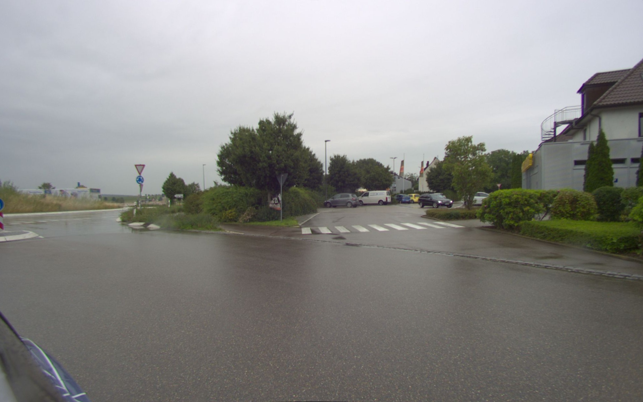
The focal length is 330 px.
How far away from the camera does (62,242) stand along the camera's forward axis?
12.9 meters

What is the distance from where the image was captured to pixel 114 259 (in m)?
8.68

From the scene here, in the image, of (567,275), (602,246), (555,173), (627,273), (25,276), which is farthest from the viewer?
(555,173)

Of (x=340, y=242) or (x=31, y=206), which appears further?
(x=31, y=206)

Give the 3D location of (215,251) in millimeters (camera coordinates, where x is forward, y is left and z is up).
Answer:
(9749, 2947, -1460)

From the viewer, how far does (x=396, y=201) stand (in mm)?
49273

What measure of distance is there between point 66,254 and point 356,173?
125 feet

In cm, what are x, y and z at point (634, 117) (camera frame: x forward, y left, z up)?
(2079, -1978, 500)

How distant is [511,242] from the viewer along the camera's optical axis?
38.6 ft

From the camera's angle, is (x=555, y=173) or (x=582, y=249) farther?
(x=555, y=173)

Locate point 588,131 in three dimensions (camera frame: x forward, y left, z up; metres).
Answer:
(25.24, -20.52, 5.00)

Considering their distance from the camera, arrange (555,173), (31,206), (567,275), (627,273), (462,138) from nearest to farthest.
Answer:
(627,273) → (567,275) → (462,138) → (555,173) → (31,206)

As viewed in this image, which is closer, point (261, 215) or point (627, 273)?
point (627, 273)

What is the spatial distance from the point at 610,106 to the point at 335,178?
29.0 metres

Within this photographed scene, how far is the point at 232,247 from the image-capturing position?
10.7m

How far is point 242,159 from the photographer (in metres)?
19.0

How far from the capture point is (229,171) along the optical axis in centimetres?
2444

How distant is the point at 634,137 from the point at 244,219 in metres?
24.6

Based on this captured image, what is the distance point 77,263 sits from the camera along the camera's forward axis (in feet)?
26.9

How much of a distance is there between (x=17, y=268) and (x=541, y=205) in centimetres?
1541

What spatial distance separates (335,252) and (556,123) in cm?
2666

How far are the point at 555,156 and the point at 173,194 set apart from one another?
6667cm

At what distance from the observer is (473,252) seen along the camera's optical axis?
8.61 metres
